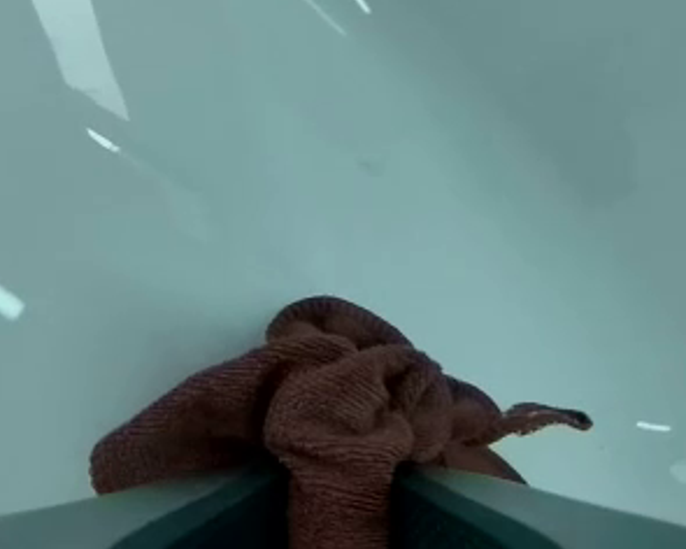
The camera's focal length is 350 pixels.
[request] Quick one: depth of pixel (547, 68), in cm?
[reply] Somewhere near 13.3 centimetres.
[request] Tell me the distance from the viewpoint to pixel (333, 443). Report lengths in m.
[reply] Somewhere near 0.085 metres.
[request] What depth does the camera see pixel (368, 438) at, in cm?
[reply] Pixel (368, 438) sits about 8.8 centimetres away.
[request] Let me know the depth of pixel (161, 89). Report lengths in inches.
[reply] Maybe 4.9 inches.
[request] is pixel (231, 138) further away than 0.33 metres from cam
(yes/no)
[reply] no
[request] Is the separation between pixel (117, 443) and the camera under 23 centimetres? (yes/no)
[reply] yes
